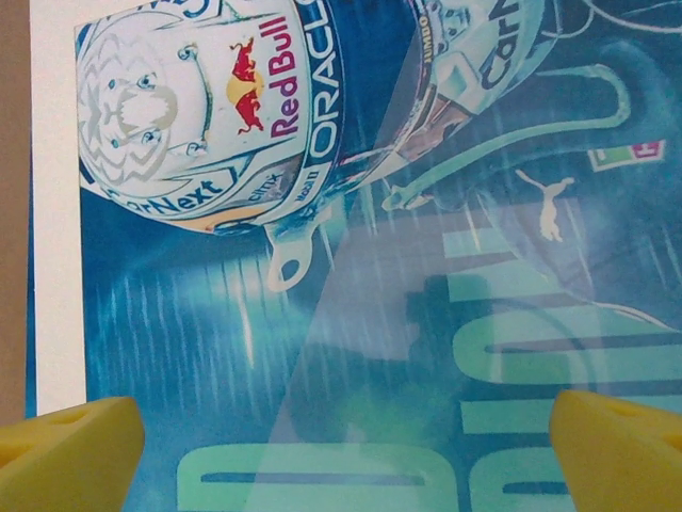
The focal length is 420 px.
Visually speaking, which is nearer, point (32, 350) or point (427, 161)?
point (427, 161)

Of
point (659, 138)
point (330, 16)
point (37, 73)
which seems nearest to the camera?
point (659, 138)

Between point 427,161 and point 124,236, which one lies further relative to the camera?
point 124,236

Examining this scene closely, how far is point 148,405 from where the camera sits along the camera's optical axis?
164 millimetres

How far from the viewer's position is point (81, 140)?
0.613 feet

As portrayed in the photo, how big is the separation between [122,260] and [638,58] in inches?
8.20

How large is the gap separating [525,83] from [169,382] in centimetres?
17.4

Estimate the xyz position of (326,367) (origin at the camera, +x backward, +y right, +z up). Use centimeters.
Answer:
(-15.0, -0.6, -4.0)

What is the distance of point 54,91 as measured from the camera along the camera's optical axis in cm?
19.4

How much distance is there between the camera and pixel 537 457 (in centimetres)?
13.2

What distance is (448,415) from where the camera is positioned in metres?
0.139

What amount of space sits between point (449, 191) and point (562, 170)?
3.8cm

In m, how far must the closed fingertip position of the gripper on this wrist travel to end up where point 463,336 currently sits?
0.063

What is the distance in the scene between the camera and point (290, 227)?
160mm

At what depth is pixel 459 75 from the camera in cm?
15.3

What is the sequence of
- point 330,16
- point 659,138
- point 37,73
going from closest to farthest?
point 659,138, point 330,16, point 37,73

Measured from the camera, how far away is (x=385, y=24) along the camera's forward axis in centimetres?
16.1

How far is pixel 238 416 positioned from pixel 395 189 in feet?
0.338

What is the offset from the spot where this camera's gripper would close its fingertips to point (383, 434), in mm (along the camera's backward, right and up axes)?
(-50, 13, -26)

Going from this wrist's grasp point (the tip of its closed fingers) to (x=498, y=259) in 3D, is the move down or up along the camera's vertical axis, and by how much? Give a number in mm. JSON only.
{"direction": "up", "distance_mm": 34}

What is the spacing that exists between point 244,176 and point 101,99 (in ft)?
0.271

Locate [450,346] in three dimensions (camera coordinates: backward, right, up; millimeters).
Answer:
(-142, 37, -31)

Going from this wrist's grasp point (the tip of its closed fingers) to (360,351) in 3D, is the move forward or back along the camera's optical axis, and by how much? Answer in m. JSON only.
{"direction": "forward", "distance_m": 0.055}

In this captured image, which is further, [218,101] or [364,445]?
[218,101]

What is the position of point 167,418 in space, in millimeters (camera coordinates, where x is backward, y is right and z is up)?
(-162, -68, -64)

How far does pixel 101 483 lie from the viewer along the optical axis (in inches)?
3.15

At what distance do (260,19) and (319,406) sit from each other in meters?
0.157
